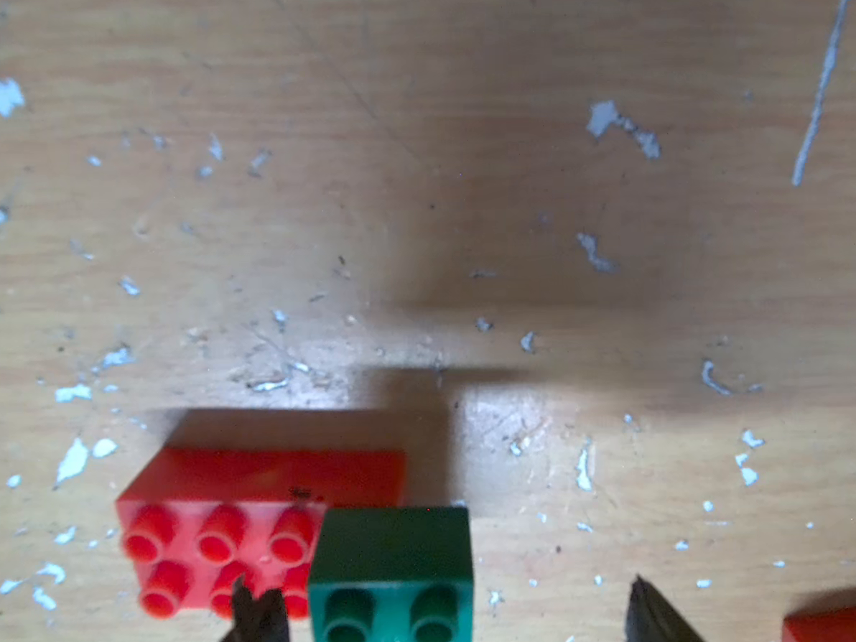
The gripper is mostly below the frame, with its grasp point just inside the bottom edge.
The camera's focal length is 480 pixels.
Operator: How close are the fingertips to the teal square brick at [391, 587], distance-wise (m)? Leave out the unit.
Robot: 0.024
